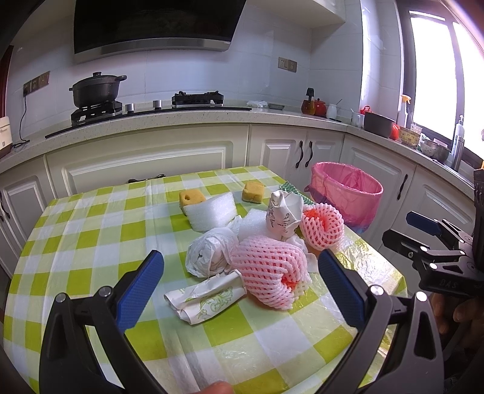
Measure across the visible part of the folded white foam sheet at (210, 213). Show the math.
True size: about 9.9 cm
Edge pixels: (188, 220), (235, 206)
Size in pixels = sqrt((235 - 188)^2 + (220 - 206)^2) = 49 px
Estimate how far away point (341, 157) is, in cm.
93.4
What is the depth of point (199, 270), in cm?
24.3
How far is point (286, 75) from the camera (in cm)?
114.3
